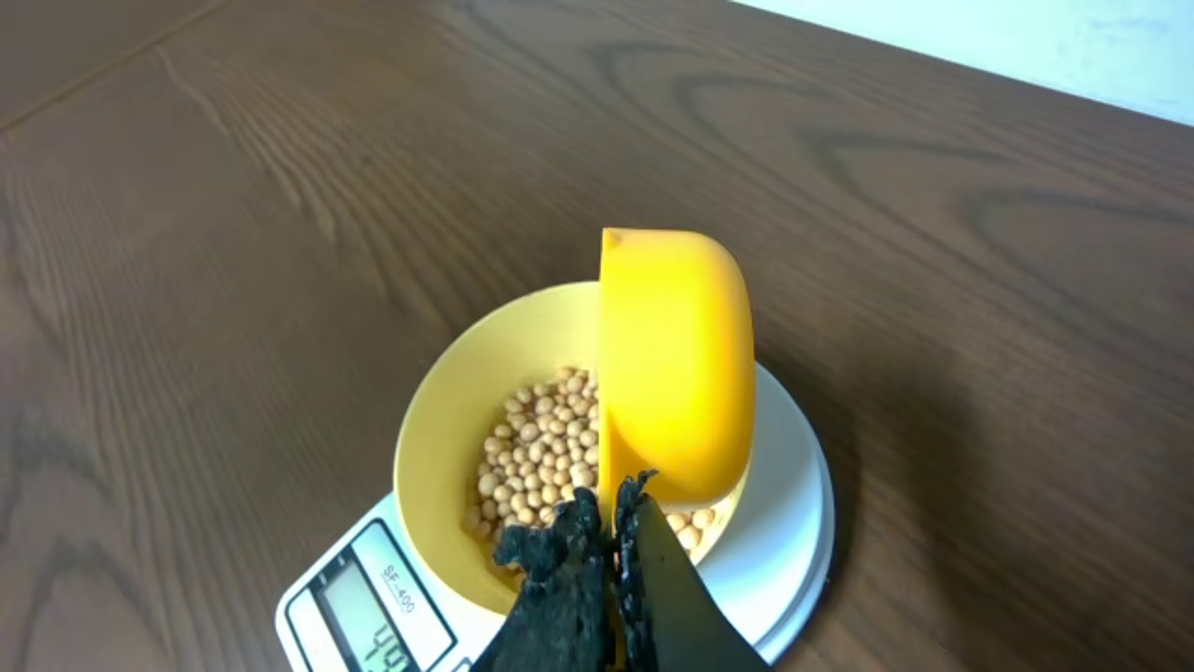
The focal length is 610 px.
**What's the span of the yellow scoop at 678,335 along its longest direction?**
55 millimeters

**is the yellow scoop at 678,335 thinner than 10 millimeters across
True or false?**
false

